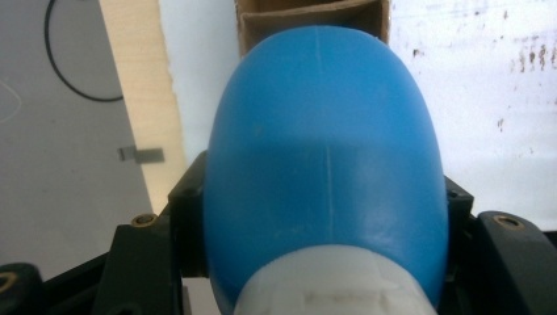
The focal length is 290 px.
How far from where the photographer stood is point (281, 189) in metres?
0.064

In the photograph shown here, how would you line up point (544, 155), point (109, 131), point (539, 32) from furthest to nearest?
point (109, 131) > point (544, 155) > point (539, 32)

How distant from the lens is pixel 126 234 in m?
0.067

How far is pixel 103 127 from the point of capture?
3.598 ft

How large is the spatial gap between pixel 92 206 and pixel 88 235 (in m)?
0.152

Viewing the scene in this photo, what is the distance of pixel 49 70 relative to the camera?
40.88 inches

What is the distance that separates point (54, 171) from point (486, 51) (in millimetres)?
1445

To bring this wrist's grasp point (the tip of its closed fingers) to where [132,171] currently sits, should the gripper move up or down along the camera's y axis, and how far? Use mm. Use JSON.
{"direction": "down", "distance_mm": 47}

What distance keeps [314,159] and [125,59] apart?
0.406 metres

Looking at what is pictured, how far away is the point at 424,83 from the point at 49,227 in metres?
1.551

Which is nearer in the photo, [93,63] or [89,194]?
[93,63]

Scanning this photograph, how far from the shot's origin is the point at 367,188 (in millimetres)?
63

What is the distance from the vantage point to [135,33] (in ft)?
1.213

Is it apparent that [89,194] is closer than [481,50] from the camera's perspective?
No

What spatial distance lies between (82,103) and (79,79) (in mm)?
87

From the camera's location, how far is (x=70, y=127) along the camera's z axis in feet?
3.619

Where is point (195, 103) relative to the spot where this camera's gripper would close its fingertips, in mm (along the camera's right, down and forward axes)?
(-121, -81, 267)

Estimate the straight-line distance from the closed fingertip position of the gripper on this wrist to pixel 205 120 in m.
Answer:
0.299

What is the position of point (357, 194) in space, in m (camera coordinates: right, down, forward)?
(0.017, 0.008, 0.062)

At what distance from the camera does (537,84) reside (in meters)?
0.342

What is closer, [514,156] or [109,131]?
[514,156]

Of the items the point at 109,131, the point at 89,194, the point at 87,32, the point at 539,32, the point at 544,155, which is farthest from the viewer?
the point at 89,194

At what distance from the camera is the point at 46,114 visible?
1.091m

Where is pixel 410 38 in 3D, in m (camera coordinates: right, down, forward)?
(0.156, -0.141, 0.335)

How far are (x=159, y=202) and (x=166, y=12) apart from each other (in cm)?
27.5

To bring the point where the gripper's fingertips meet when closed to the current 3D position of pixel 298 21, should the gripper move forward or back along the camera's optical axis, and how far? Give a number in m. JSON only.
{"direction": "forward", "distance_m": 0.083}

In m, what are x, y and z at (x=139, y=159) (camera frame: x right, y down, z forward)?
(-0.209, 0.002, 0.428)
